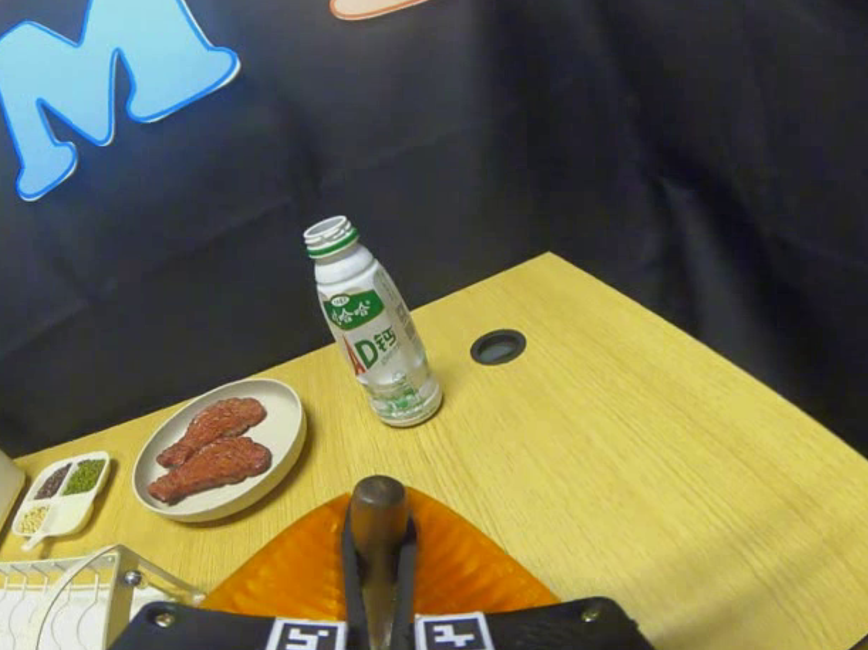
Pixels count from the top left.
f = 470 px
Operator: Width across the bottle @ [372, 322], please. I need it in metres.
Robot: About 0.059 m
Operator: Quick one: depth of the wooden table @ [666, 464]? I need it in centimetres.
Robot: About 23.7 cm
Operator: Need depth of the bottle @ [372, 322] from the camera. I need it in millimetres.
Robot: About 331 mm
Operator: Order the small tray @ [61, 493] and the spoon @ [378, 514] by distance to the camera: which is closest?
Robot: The spoon
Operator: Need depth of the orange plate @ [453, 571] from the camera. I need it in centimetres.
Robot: About 9.4 cm
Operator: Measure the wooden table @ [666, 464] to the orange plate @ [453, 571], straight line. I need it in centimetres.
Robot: About 21.9 cm
